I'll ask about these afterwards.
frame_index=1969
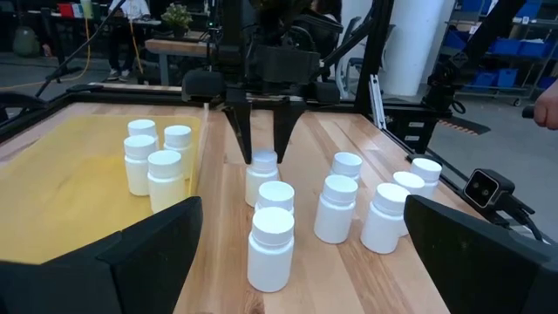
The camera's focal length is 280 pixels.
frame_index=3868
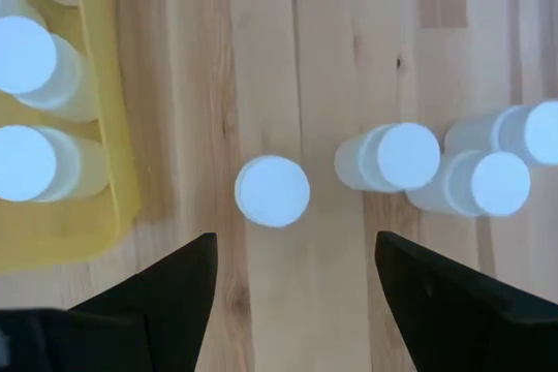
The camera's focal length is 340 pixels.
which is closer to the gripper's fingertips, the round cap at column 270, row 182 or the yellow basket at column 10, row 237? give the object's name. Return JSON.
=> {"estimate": "round cap"}
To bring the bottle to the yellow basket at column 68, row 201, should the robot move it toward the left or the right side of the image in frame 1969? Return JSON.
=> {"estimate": "left"}
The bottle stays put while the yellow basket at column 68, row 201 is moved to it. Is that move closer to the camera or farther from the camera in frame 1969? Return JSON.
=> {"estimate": "closer"}
